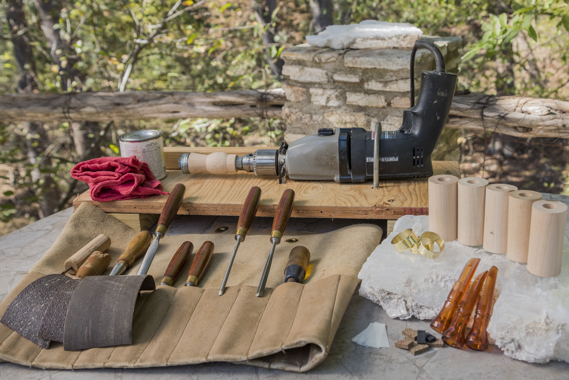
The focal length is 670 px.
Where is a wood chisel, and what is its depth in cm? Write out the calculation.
Pixel: (277, 233)
Endpoints: (259, 295), (290, 188)
Size in pixels = sqrt((290 - 259)^2 + (295 - 188)^2) = 111 px
True size: about 15.4 cm
Depth = focal length * true size / size in pixels = 670 * 15.4 / 111 = 93.0 cm
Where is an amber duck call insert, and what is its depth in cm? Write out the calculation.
Pixel: (482, 314)
Endpoints: (474, 349), (494, 266)
Size in pixels = sqrt((494 - 474)^2 + (349 - 266)^2) = 85 px
True size: about 9.6 cm
Depth = focal length * true size / size in pixels = 670 * 9.6 / 85 = 75.7 cm
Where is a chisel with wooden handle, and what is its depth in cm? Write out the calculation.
Pixel: (243, 227)
Endpoints: (220, 294), (256, 186)
Size in pixels = sqrt((256 - 220)^2 + (294 - 186)^2) = 114 px
True size: about 16.1 cm
Depth = focal length * true size / size in pixels = 670 * 16.1 / 114 = 94.6 cm
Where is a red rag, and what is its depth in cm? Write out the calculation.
Pixel: (118, 178)
Endpoints: (71, 172), (161, 184)
Size in pixels = sqrt((161 - 71)^2 + (184 - 172)^2) = 91 px
True size: about 14.1 cm
Depth = focal length * true size / size in pixels = 670 * 14.1 / 91 = 103.8 cm
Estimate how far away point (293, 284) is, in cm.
83.1
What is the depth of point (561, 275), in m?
0.778
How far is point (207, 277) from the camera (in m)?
0.889
